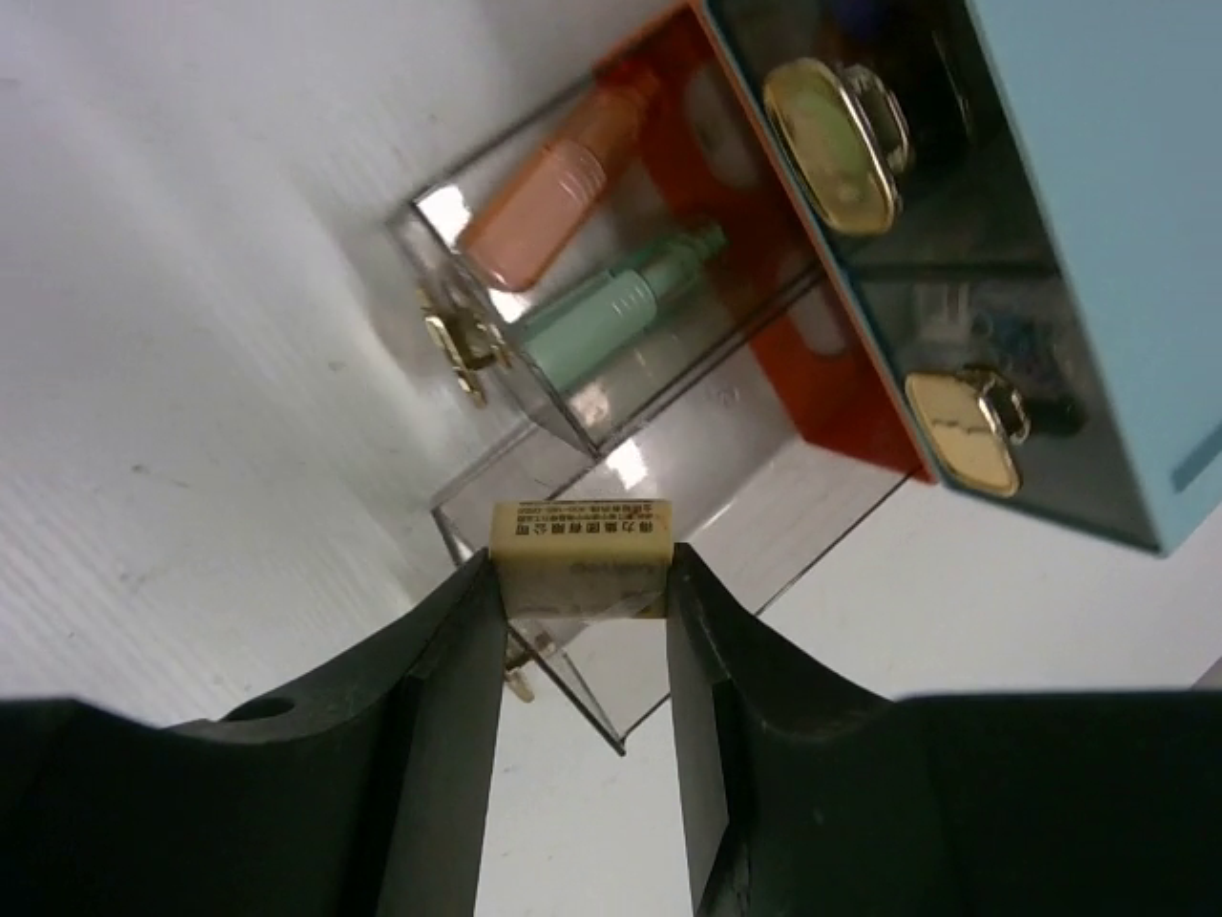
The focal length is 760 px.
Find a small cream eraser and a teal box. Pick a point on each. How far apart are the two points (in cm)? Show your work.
Small cream eraser: pixel (583, 545), depth ≈ 13.3 cm
Teal box: pixel (1127, 249), depth ≈ 15.3 cm
Gap across the image ≈ 12.5 cm
Depth gap = 15.3 - 13.3 = 2.0 cm
Distance = √(gap across the image² + depth gap²) = √(12.5² + 2.0²) = 12.7 cm
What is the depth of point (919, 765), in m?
0.034
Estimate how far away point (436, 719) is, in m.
0.087
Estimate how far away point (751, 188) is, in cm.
26.3
